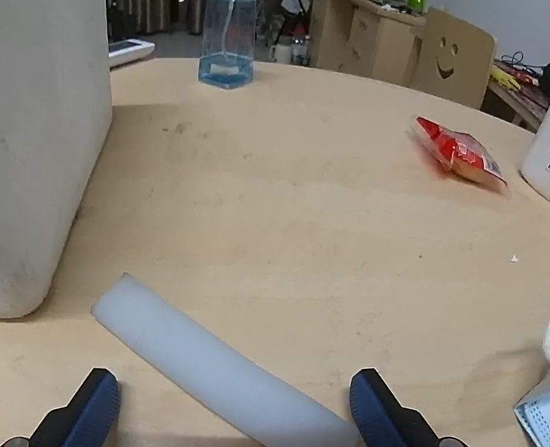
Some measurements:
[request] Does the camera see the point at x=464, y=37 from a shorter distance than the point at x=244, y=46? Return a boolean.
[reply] false
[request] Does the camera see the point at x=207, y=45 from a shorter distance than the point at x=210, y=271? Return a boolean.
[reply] false
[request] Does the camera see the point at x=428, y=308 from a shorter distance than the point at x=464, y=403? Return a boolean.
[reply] false
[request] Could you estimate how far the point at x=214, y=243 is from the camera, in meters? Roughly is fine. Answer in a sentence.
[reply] The depth is 0.16 m.
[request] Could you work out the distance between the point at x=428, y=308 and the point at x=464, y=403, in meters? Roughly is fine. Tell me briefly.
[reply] Best guess: 0.05 m.
